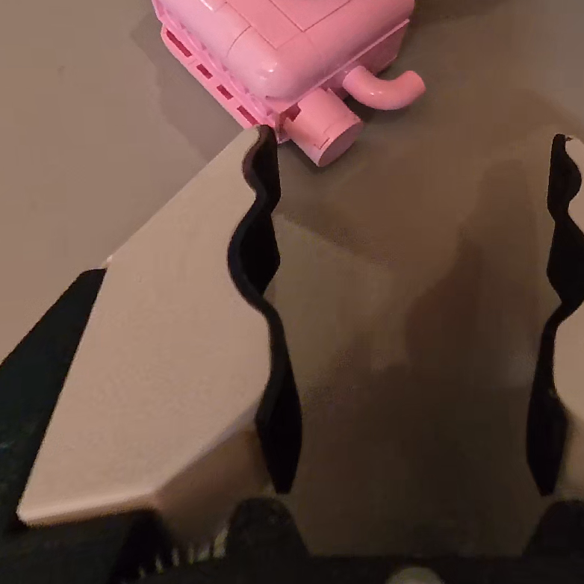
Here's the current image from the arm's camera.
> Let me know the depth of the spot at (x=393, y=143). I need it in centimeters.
~16.9 cm
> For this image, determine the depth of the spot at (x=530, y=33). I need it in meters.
~0.178 m
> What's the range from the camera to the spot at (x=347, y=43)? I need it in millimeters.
~138 mm
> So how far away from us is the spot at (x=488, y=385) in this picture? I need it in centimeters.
~15.6 cm
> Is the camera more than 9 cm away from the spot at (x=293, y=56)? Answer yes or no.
yes
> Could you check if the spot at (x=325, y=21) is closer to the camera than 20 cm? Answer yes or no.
yes
